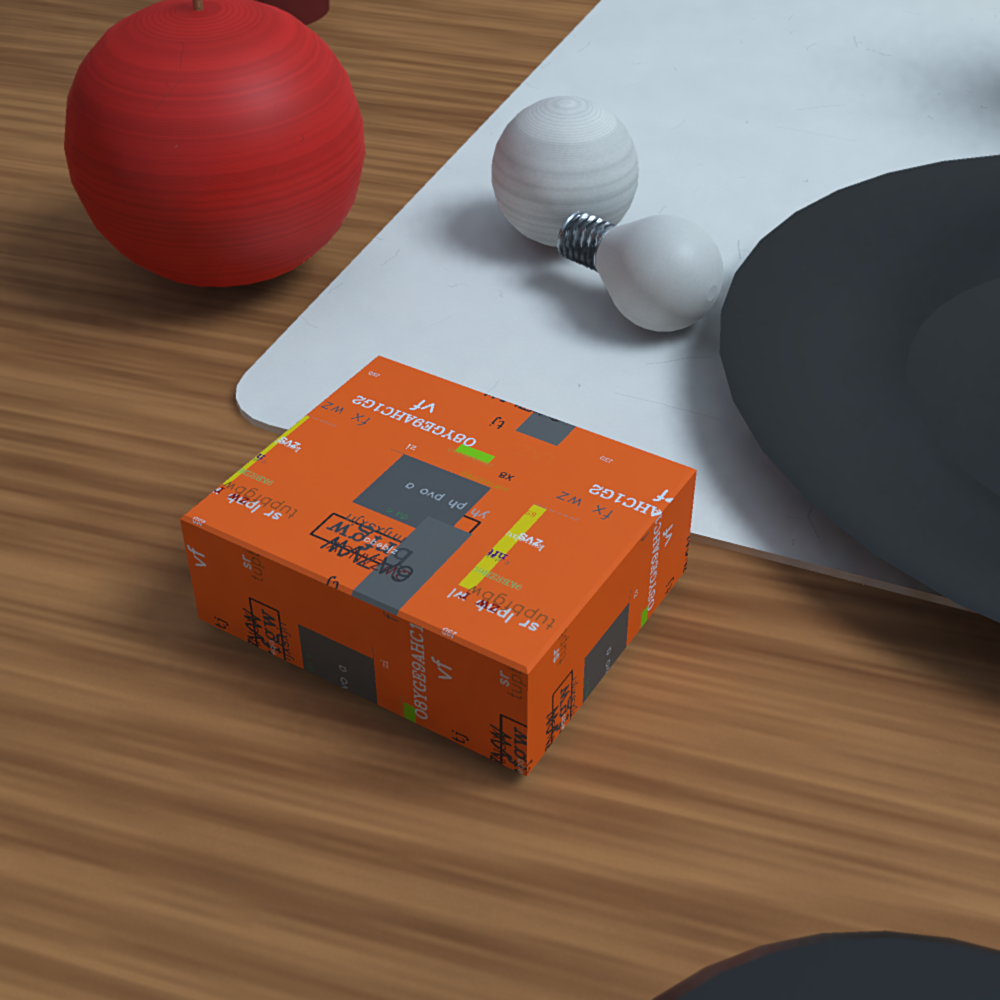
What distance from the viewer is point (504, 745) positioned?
10.70 inches

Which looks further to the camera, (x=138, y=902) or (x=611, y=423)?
(x=611, y=423)

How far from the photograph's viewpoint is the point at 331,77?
0.380 meters

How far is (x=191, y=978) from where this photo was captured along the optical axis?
24.4 cm

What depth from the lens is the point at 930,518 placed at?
0.314 m

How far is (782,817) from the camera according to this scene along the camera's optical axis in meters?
0.269

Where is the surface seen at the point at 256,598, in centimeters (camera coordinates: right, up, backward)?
(-4.9, -2.0, -29.0)

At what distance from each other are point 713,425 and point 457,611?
118 millimetres

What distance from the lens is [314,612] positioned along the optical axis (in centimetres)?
28.1

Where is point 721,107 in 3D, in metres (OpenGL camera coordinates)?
(0.077, 0.137, -0.502)

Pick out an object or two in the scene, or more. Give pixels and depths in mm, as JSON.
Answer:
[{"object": "ball", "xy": [563, 166], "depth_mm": 398}, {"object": "bulb", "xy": [649, 266], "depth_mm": 372}]

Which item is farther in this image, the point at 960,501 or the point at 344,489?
the point at 960,501

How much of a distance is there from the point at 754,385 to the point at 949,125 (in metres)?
0.196

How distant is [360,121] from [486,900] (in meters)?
0.226

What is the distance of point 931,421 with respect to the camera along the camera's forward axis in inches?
13.94

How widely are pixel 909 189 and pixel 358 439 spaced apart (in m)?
0.207

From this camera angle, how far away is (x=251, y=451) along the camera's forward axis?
1.169 ft

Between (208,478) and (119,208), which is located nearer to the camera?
(208,478)
